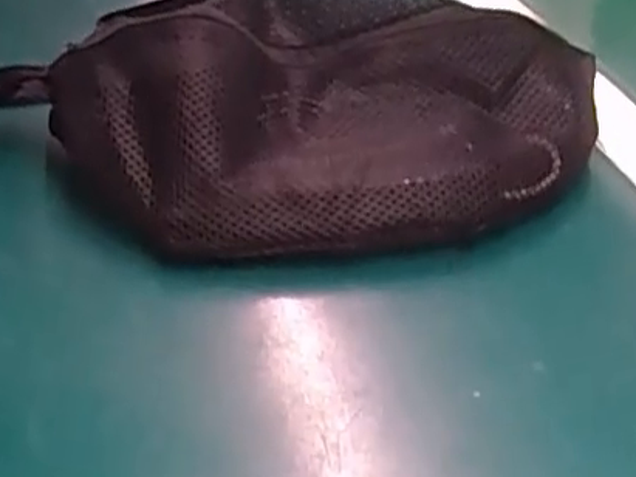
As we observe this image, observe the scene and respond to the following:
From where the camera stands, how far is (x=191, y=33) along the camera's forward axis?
0.412 meters

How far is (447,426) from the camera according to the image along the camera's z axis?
1.018 ft

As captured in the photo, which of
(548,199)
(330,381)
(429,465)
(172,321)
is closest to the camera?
(429,465)

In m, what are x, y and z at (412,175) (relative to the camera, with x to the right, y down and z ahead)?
(0.042, -0.028, 0.384)

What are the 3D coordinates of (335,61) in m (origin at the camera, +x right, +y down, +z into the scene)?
(0.009, -0.088, 0.434)

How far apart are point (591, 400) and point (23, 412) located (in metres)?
0.212

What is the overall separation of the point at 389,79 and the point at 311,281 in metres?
0.113

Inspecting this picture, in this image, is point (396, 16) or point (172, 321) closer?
point (172, 321)

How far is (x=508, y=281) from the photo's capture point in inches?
14.62

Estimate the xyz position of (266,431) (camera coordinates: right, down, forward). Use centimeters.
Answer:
(-1.9, 7.0, 31.5)

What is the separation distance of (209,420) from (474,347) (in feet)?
0.348

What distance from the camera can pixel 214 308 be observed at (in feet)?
1.217

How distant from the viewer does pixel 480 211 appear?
393 millimetres

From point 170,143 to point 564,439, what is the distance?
206mm

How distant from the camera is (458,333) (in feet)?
1.138

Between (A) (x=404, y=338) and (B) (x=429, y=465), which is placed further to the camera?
(A) (x=404, y=338)

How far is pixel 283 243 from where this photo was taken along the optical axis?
38.3 cm

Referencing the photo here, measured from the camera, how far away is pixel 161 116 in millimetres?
393

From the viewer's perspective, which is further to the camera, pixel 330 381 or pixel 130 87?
pixel 130 87

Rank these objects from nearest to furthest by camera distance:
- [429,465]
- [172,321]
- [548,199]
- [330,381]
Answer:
[429,465] → [330,381] → [172,321] → [548,199]

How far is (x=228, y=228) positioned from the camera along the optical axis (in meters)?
0.382

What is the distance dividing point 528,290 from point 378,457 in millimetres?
106
